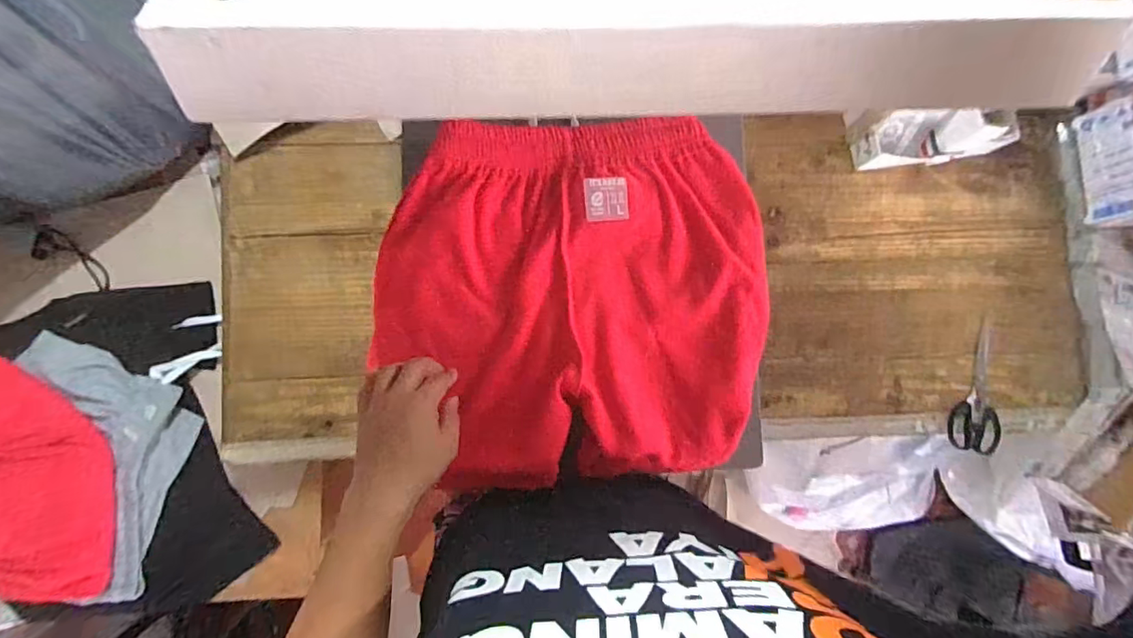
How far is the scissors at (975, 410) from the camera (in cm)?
74.6
